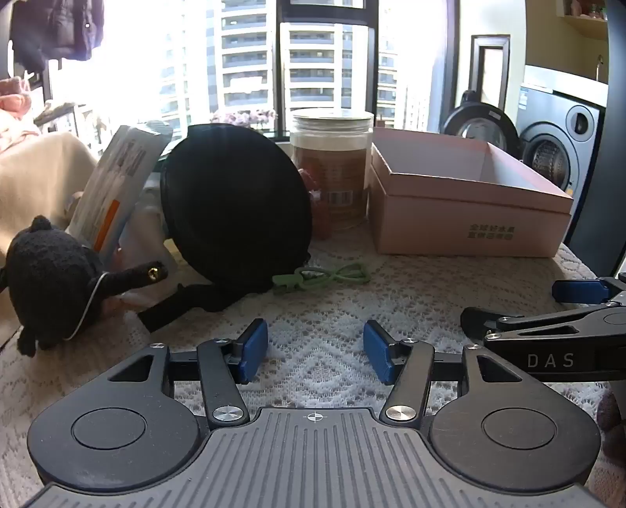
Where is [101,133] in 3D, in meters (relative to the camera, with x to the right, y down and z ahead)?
(-1.624, -0.925, 1.635)

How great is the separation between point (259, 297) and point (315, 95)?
213.3cm

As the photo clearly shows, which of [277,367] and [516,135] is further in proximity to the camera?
[516,135]

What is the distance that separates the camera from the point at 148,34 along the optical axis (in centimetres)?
139.6

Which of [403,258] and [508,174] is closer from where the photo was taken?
[403,258]

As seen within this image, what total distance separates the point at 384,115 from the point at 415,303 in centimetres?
226.5

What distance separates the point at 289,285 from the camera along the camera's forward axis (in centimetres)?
20.8

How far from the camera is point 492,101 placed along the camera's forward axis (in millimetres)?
1559

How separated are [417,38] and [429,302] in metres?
2.419

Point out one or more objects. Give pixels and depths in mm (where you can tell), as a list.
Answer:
- green cord [324,276]
- clear jar [330,167]
- black plush toy [47,276]
- round black soft pouch [235,204]
- tilted white carton [113,188]
- open pink box [461,195]: 202 mm

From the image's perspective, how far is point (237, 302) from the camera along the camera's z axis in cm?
19.7

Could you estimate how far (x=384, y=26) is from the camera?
5.392ft

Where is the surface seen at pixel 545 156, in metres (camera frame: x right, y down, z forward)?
(1.274, -0.544, 1.168)

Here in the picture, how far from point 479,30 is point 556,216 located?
7.205 feet

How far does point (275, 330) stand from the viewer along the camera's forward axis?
17.7 cm

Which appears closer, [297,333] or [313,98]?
[297,333]

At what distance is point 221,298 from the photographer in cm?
19.3

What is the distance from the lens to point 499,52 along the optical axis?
1304 millimetres
